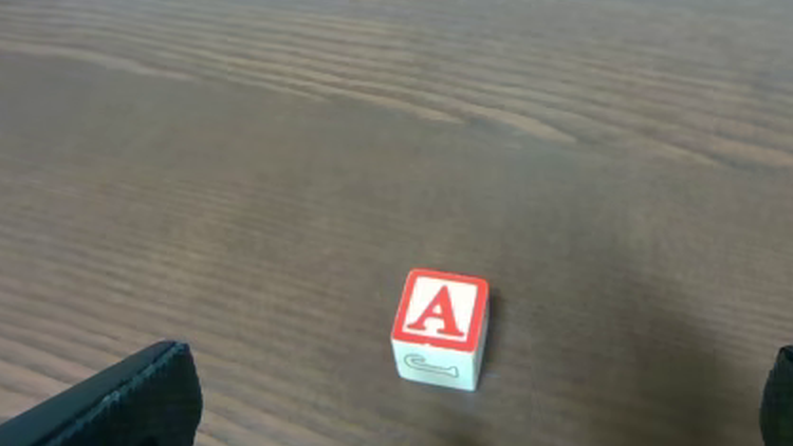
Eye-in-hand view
required jaw opening for the block at (x=439, y=336): 3.1 centimetres
